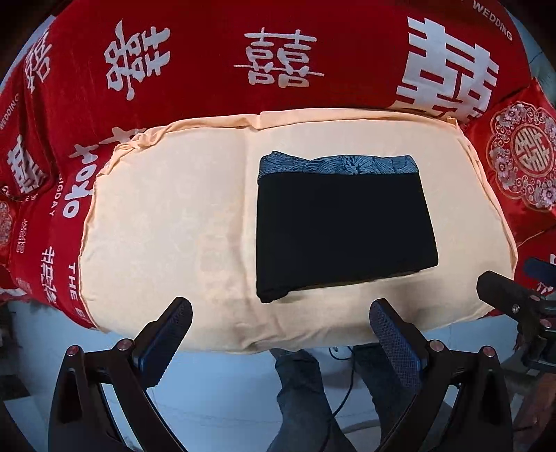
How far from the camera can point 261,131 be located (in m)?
0.448

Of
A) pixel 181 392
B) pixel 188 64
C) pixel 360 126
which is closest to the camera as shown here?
pixel 188 64

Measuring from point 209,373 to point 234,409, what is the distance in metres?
0.220

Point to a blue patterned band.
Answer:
(334,163)

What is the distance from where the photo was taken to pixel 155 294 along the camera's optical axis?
36.4 cm

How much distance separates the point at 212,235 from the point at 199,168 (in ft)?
0.502

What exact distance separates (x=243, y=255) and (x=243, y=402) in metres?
0.803

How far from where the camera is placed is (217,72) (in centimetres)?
35.1

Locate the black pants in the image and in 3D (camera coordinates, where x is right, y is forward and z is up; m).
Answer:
(341, 226), at (0.098, 0.327, 0.011)

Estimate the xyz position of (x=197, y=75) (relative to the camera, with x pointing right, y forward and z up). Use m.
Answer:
(-0.176, 0.347, 0.342)

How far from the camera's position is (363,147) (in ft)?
1.394

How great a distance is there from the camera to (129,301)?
36.3 centimetres

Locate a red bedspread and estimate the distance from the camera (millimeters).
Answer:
(209,70), 341 millimeters

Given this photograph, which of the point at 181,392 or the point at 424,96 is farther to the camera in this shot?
the point at 181,392

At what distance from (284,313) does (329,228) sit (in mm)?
167

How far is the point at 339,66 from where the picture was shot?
0.344 m

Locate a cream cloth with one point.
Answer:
[167, 216]

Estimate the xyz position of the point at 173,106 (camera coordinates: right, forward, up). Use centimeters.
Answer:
(-25.1, 40.3, 30.4)

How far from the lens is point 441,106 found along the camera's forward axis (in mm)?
374

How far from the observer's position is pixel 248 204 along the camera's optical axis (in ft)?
1.343

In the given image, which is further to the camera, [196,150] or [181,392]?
[181,392]
